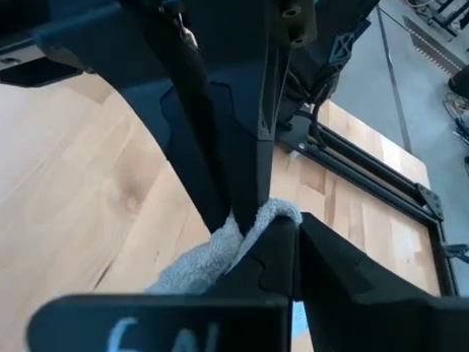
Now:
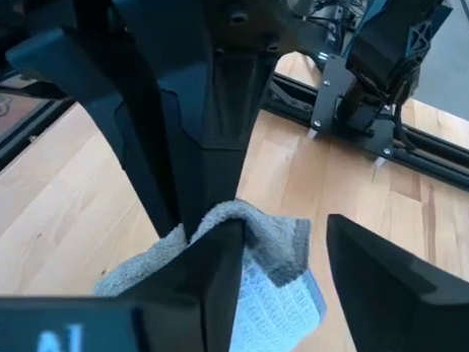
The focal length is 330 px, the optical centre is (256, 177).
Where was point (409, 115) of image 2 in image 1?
[324, 115]
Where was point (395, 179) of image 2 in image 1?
[305, 172]
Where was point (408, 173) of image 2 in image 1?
[316, 168]
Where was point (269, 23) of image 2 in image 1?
moved
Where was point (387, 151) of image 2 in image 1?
[302, 146]
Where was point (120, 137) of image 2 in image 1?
moved
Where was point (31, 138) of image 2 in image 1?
out of view
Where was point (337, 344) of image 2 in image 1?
hidden
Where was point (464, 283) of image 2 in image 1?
on the gripper
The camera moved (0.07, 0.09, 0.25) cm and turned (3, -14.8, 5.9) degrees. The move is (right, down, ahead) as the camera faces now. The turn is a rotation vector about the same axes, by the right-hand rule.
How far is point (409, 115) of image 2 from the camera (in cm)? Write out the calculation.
In image 1: (324, 115)
Lens distortion: small
With the camera's turn undone = (324, 115) rotated by (-3, 14.8, -5.9) degrees = (412, 116)
Disparity in x = 412 - 409 = 3 px, too small to triangulate
Depth ~ 53.2 cm
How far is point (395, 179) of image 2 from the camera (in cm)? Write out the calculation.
In image 1: (305, 172)
Lens distortion: small
With the camera's turn undone = (305, 172) rotated by (-3, 14.8, -5.9) degrees = (398, 180)
Disparity in x = 398 - 395 = 3 px, too small to triangulate
Depth ~ 44.4 cm
